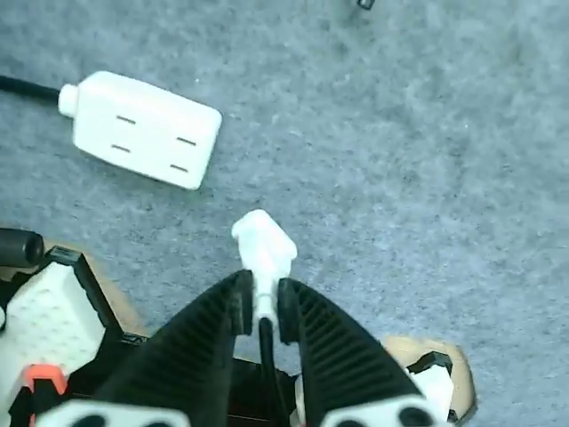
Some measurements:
Tell me the distance from the viewpoint to the white outlet block. Use millimetres.
Answer: The depth of the white outlet block is 142 mm.
The white outlet block — real length? Use millimetres.
Answer: In the real world, the longest dimension of the white outlet block is about 55 mm.
the white outlet block broader than 20 mm
Answer: yes
